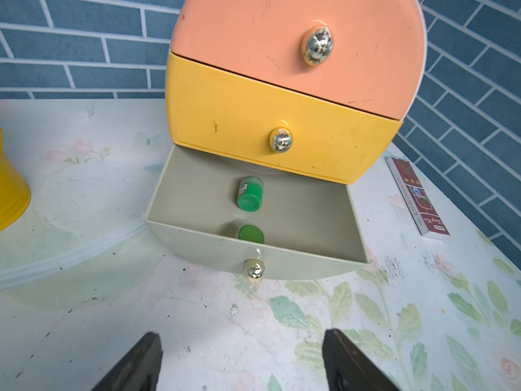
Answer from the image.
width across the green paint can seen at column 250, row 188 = 3.3 cm
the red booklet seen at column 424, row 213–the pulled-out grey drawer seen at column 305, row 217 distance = 28.7 cm
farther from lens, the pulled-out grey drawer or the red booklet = the red booklet
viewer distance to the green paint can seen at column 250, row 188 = 29.1 cm
